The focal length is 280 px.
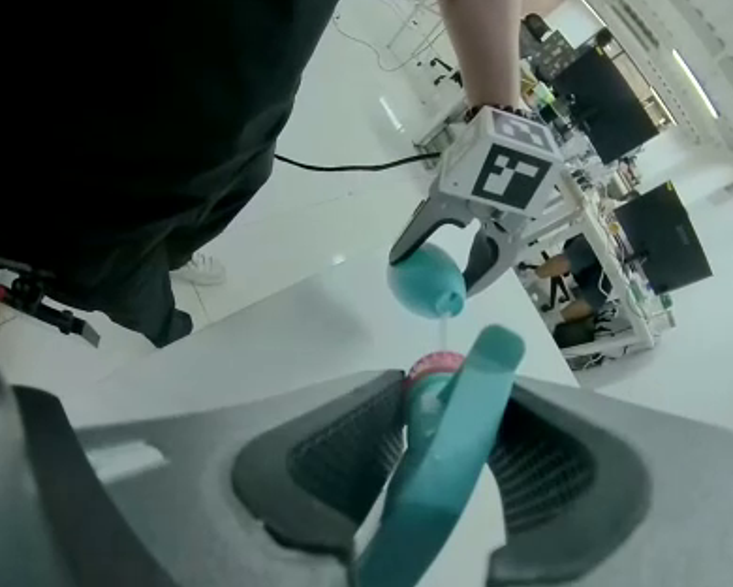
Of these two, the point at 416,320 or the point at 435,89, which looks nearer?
the point at 416,320

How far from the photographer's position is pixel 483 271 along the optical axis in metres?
0.30

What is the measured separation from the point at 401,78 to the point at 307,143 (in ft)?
3.73

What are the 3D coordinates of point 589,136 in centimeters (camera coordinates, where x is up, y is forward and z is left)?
(77.2, 98.6, -110.3)

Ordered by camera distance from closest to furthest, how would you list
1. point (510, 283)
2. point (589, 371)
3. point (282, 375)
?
1. point (282, 375)
2. point (510, 283)
3. point (589, 371)

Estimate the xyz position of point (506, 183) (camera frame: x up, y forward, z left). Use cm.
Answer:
(8.5, 19.0, -10.7)

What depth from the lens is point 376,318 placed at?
0.39m

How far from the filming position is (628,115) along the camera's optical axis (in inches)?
30.99

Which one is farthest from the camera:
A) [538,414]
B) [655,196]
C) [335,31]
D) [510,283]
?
[335,31]

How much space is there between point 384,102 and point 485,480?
197.9 centimetres

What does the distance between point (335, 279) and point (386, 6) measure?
339.9cm

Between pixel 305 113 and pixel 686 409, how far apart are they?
2326 mm

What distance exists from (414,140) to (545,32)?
1744 mm

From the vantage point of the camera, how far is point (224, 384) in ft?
0.96

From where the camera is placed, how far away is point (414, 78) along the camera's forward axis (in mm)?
1845

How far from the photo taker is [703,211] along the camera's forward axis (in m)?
1.20

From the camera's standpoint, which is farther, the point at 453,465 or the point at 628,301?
the point at 628,301

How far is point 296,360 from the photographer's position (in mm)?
332

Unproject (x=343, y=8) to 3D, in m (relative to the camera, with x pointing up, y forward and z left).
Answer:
(2.395, 1.757, 0.383)

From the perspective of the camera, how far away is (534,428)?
0.07 metres

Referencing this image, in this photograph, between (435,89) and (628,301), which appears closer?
(628,301)

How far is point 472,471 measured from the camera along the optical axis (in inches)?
2.90

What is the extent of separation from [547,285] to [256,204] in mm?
1856
